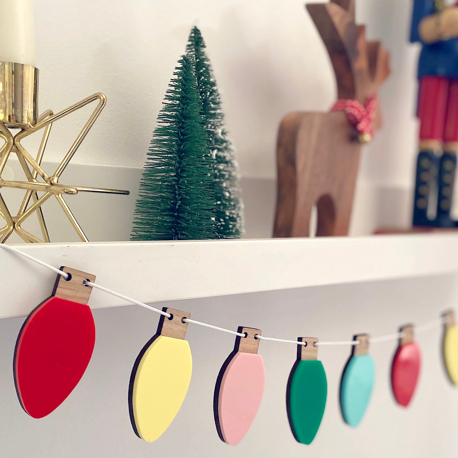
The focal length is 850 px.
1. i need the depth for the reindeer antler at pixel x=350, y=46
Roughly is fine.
Somewhere near 63 cm.
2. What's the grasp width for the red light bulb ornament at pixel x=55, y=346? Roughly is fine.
4 cm, roughly.
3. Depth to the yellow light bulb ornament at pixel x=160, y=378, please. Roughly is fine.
Somewhere near 50 cm.
